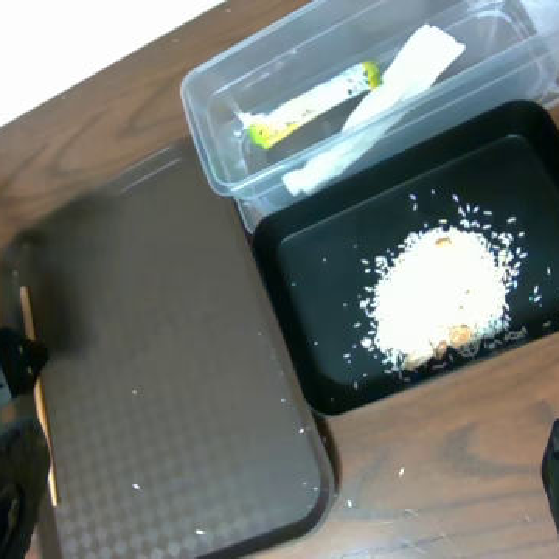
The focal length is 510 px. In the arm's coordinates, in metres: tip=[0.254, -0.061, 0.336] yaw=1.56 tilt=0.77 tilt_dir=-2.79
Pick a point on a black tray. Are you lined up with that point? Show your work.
Black tray: at (499, 162)
Spot straight below the gripper: (426, 432)
Error right in the picture ≈ 0.078 m
Error up in the picture ≈ 0.229 m
Picture right, in the arm's axes = (cos(yaw), sin(yaw)) = (cos(1.56), sin(1.56)) = (0.011, 1.000)
Picture up, in the arm's axes = (-sin(yaw), cos(yaw)) = (-1.000, 0.011)
Move = error right * picture right + error up * picture up = 0.078 * (0.011, 1.000) + 0.229 * (-1.000, 0.011) = (-0.228, 0.081) m
New position = tip + move = (0.254, -0.061) + (-0.228, 0.081) = (0.026, 0.020) m
Distance to move = sqrt((-0.228)^2 + 0.081^2) = 0.242 m
Lined up (within 0.02 m)? 0.242 >= 0.02, so no
